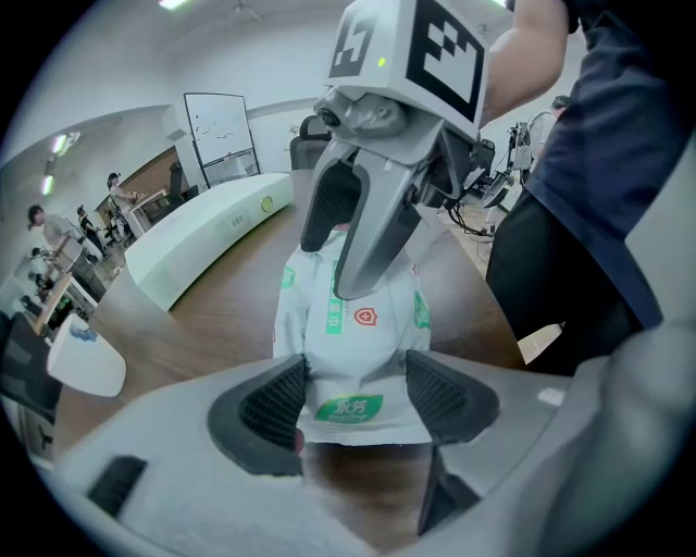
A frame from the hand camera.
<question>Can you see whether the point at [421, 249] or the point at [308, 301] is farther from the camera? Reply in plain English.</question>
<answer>In terms of distance to the camera, between the point at [421, 249] and the point at [308, 301] the larger belongs to the point at [421, 249].</answer>
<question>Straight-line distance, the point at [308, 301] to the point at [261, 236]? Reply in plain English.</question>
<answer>As the crow flies, the point at [308, 301] to the point at [261, 236] is 19.8 cm.</answer>
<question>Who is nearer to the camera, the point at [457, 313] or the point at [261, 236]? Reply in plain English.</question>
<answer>Comparing how far the point at [457, 313] and the point at [261, 236] are from the camera, the nearer is the point at [457, 313].</answer>
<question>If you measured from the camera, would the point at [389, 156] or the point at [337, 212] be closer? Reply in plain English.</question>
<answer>In the comparison between the point at [389, 156] and the point at [337, 212], the closer to the camera is the point at [389, 156].</answer>
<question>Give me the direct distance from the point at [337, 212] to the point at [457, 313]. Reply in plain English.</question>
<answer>A string stretched from the point at [337, 212] to the point at [457, 313] would measure 16.8 cm.</answer>
